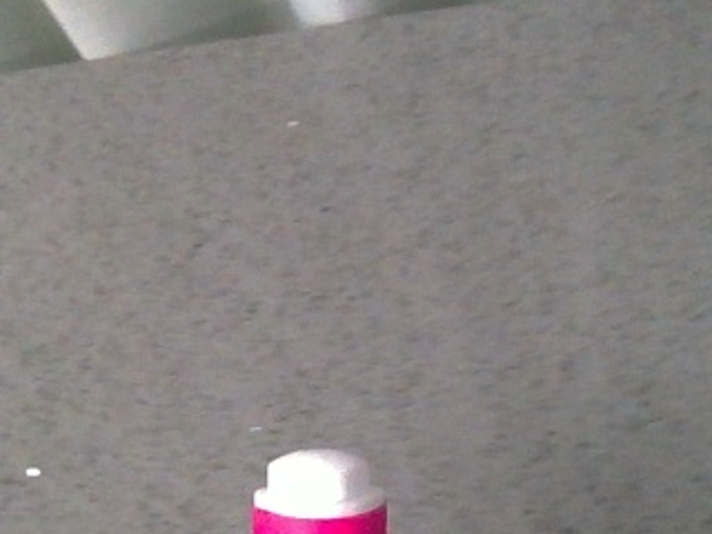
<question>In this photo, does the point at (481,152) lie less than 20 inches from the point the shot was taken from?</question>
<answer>Yes</answer>
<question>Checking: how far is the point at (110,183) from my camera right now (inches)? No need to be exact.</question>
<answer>It's 18 inches away.</answer>
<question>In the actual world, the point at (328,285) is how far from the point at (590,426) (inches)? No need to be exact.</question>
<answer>I'd say 5 inches.</answer>
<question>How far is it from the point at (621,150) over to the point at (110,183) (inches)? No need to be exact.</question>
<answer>It's about 10 inches.</answer>
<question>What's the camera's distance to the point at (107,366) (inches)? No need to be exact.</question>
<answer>Depth: 15 inches.</answer>
